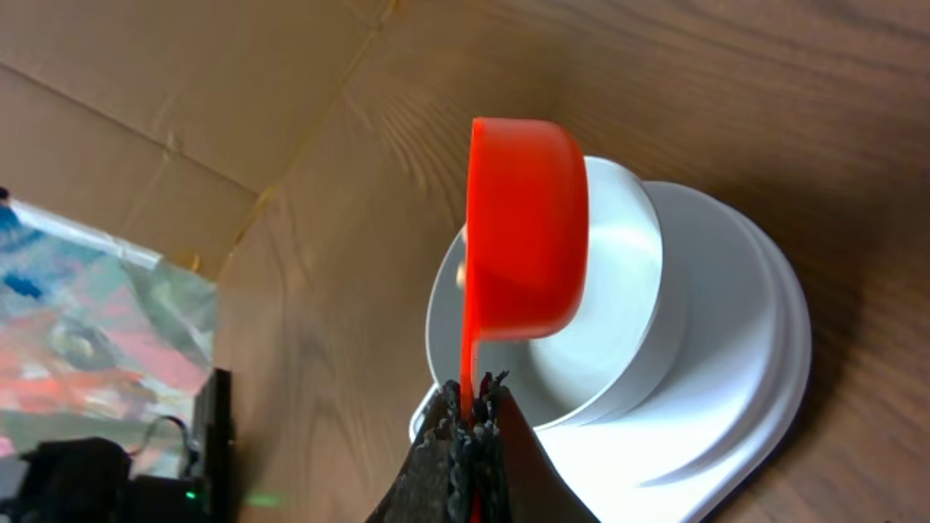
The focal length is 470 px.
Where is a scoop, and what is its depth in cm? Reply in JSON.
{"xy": [528, 180], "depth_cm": 10.8}
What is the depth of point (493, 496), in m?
0.061
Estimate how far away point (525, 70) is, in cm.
42.9
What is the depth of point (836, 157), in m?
0.207
